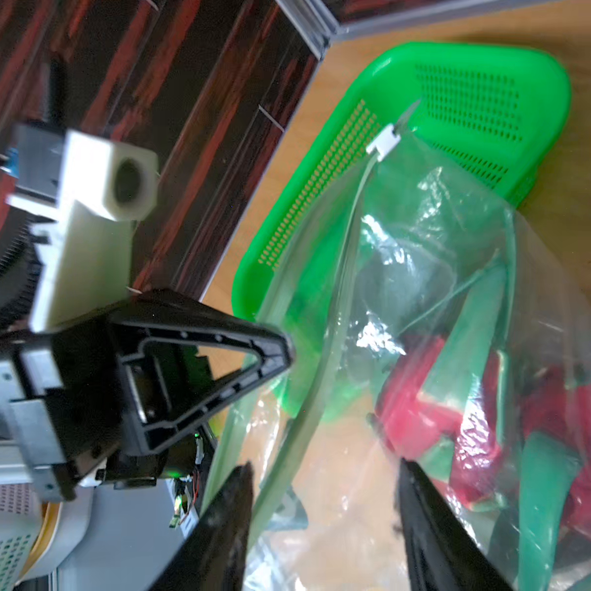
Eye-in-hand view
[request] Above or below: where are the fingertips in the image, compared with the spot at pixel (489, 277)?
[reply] Below.
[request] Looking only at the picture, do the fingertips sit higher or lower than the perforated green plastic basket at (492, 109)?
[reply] Lower.
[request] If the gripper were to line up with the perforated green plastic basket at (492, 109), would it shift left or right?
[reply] Right.
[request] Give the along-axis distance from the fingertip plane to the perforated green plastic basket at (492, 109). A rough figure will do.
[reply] 32 cm.
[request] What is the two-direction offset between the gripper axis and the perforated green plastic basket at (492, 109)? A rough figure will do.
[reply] Right 18 cm / up 9 cm.
